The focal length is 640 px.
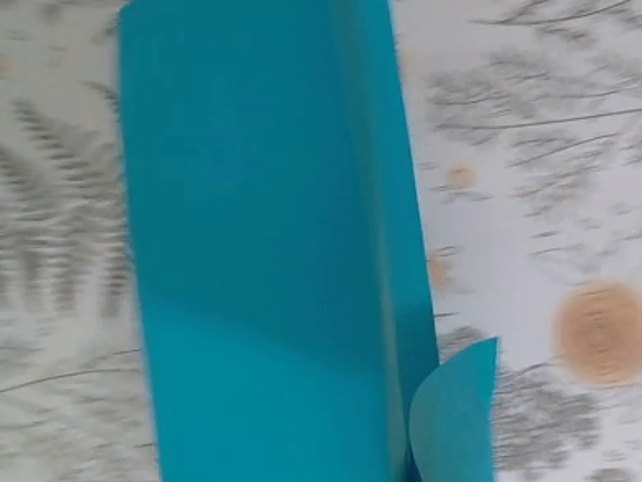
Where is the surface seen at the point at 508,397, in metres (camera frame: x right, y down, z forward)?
(0.077, 0.064, 0.251)

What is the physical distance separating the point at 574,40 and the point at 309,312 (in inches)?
6.49

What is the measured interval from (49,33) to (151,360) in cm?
14.4

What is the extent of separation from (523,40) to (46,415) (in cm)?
25.2

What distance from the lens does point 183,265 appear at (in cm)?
26.0

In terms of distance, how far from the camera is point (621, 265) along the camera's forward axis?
25.5cm

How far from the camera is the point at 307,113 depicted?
240mm

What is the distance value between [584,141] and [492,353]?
0.324 feet

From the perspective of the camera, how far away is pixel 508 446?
0.248 metres

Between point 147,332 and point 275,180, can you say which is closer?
point 275,180

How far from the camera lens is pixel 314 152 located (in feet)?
0.775

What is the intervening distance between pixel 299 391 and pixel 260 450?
0.093ft

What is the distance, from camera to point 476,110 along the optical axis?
269 millimetres

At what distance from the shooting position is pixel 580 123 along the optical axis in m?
0.264

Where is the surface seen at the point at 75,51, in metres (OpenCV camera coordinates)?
(-0.101, -0.079, 0.286)

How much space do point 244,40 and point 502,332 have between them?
0.156 m

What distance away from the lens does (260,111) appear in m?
0.250

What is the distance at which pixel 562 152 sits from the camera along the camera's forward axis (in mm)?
263

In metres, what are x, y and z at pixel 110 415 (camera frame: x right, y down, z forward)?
(-0.084, 0.071, 0.264)

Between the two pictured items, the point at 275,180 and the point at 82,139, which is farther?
the point at 82,139

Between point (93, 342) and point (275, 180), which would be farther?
point (93, 342)
